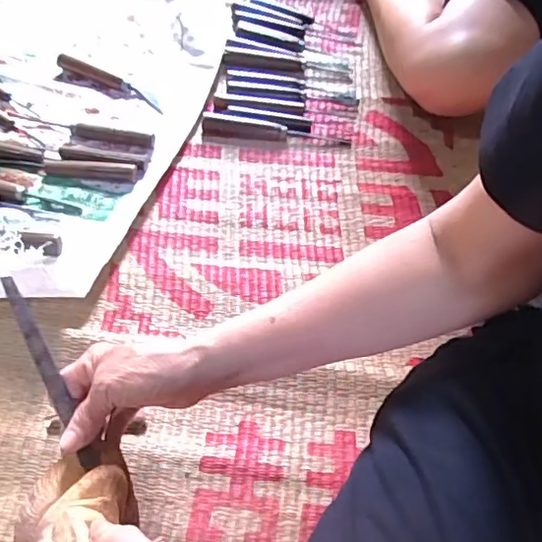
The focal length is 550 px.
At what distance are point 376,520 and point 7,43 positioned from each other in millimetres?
749

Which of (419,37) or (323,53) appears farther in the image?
(323,53)

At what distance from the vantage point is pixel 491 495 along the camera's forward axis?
310mm

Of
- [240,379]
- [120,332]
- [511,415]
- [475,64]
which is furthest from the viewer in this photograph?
[475,64]

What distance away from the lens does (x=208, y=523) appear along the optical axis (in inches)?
18.05

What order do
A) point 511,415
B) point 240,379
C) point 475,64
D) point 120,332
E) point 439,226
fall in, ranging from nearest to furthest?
point 511,415, point 439,226, point 240,379, point 120,332, point 475,64

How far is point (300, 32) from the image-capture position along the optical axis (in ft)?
2.65

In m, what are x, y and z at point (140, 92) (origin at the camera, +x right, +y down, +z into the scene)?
(-0.174, -0.234, 0.726)

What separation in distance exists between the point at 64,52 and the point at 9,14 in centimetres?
10.9

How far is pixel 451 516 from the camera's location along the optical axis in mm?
309

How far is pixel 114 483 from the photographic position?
0.38m

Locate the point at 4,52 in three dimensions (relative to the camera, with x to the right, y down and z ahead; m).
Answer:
(-0.361, -0.294, 0.732)

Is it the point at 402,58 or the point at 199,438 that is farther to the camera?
the point at 402,58

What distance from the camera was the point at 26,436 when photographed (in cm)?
47.4

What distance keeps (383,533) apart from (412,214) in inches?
16.26

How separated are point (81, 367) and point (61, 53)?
509 mm

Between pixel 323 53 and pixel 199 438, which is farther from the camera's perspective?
pixel 323 53

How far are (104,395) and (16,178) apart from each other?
360 millimetres

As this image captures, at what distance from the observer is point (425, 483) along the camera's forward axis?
32.7 cm

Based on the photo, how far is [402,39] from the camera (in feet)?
2.20

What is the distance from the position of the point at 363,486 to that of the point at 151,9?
2.429ft

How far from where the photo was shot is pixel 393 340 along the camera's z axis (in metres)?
0.40

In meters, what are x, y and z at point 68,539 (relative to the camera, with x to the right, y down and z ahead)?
(-0.124, 0.165, 0.324)
